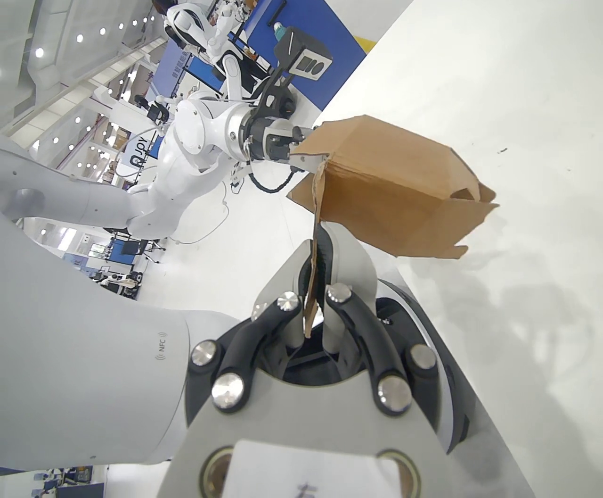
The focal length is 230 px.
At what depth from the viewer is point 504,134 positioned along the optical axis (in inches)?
11.72

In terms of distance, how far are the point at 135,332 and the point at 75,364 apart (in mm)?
69

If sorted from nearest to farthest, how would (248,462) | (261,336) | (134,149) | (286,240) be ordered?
1. (248,462)
2. (261,336)
3. (286,240)
4. (134,149)

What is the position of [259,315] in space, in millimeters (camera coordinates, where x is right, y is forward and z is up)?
(-18, 82, -28)

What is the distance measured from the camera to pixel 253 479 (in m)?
0.042

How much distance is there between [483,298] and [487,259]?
47 millimetres

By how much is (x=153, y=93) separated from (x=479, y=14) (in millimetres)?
5280

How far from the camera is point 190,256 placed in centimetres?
317.4

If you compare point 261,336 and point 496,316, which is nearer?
point 261,336

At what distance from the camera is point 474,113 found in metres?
0.335

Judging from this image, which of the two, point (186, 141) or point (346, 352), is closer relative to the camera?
point (346, 352)

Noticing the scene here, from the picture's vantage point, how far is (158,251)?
14.176 ft

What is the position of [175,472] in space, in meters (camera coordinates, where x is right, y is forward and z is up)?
(-0.029, 0.044, -0.050)

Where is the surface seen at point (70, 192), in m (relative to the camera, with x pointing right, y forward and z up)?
(-0.412, 0.358, 0.080)

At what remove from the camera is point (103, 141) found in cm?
471.1

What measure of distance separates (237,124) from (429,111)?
32.9cm

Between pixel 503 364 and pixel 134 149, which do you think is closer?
pixel 503 364

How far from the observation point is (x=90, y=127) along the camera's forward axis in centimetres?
463.0

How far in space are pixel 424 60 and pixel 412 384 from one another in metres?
0.581

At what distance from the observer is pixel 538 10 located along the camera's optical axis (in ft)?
0.999

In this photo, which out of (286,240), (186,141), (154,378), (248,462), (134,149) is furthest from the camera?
(134,149)

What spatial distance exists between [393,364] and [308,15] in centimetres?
158.6

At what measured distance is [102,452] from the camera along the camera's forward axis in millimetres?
224
